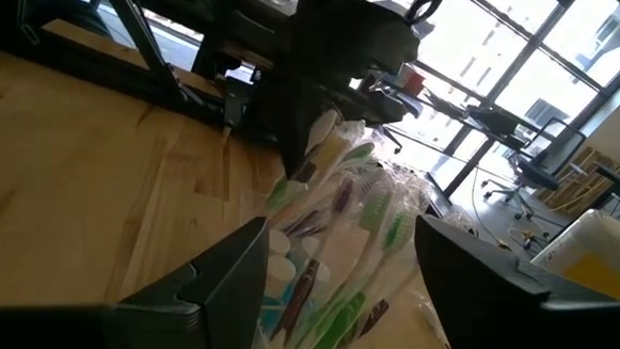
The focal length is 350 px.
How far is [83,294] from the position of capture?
10.25 inches

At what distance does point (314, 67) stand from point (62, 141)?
0.969 ft

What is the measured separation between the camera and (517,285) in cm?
6.2

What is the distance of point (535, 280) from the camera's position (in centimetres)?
6.4

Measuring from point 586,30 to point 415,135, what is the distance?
2108 millimetres

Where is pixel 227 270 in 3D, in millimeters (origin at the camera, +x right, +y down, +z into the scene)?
(-16, 19, 69)

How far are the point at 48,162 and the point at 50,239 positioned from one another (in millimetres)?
99

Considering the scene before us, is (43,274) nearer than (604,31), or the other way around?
(43,274)

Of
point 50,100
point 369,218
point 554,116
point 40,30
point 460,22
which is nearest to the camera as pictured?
point 369,218

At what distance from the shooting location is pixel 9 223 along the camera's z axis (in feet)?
0.905

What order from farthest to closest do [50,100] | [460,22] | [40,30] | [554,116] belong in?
[554,116]
[460,22]
[40,30]
[50,100]

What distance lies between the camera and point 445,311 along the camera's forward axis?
0.287 ft

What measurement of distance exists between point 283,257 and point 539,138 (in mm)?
4669

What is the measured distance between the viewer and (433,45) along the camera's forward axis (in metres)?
3.466

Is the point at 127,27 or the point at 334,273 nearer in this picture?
the point at 334,273

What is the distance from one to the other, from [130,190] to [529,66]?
436.8 cm

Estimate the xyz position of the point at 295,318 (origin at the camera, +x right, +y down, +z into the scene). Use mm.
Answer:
(-10, 96, 230)

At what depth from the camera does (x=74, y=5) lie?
3.443ft

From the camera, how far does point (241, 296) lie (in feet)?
0.253

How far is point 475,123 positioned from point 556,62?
1855 millimetres

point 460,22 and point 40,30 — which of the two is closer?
point 40,30

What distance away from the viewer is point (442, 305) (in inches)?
3.48

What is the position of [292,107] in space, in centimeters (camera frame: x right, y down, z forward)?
(-1.3, -5.1, 26.2)
